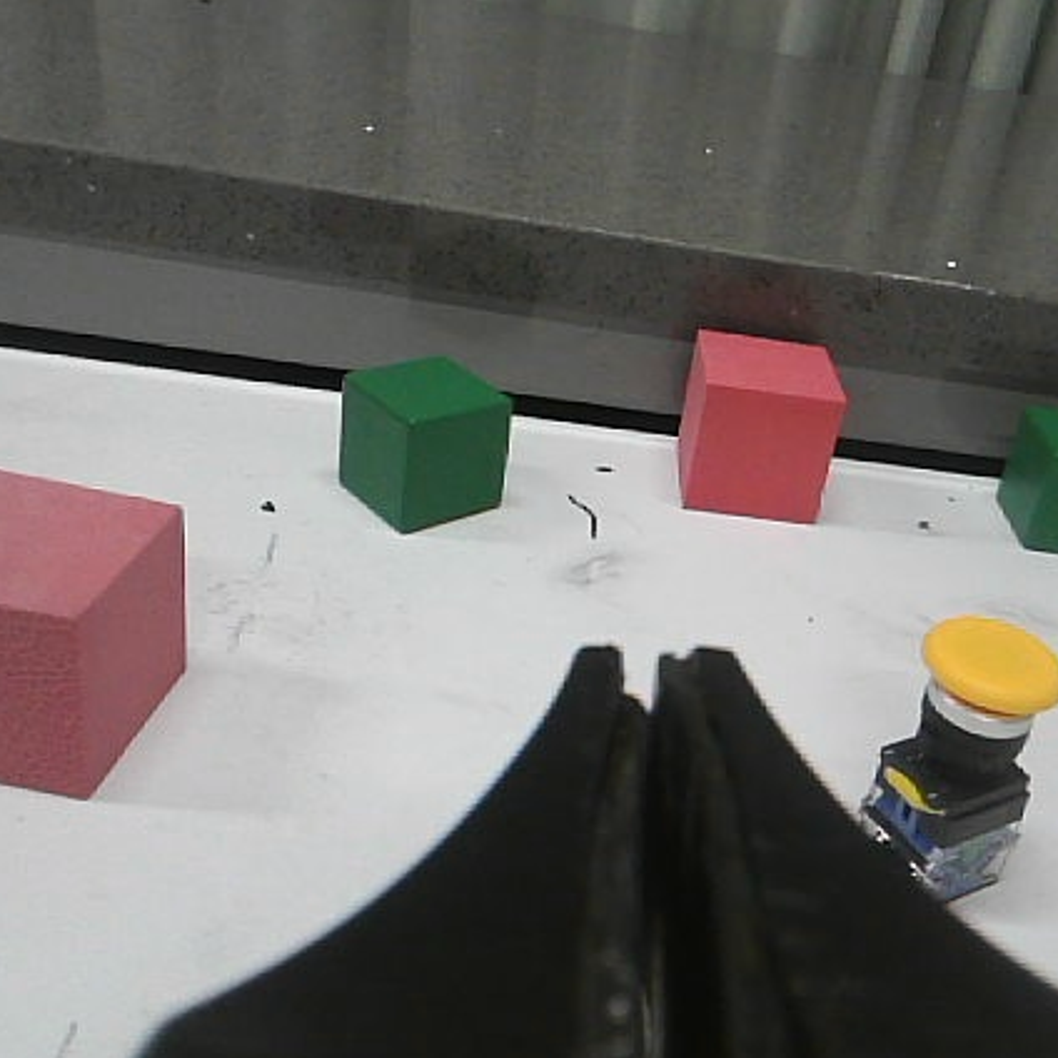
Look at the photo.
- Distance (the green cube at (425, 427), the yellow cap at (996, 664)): 0.230 meters
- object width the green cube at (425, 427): 0.066 meters
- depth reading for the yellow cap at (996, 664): 0.326 meters
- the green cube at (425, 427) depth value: 0.457 meters
